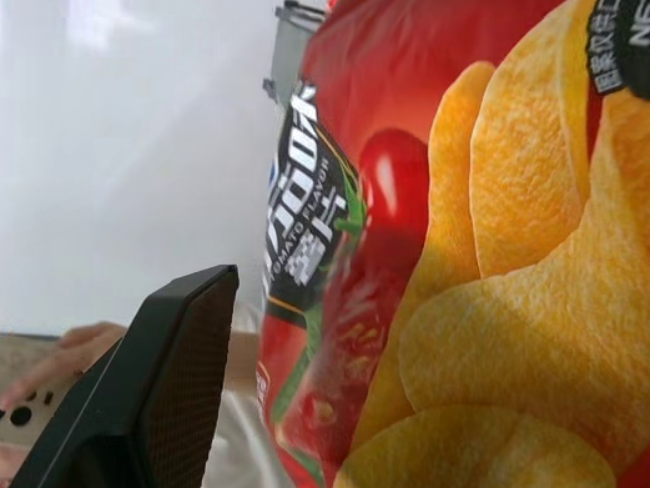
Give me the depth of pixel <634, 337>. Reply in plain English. It's about 6.2 centimeters away.
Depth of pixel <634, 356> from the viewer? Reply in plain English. I'd estimate 6.1 centimeters.
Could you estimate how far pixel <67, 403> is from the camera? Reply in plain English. That's 6.7 centimeters.
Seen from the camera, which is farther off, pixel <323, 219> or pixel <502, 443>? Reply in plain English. Pixel <323, 219>, I'd say.
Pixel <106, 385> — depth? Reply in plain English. I'd say 6.7 centimeters.
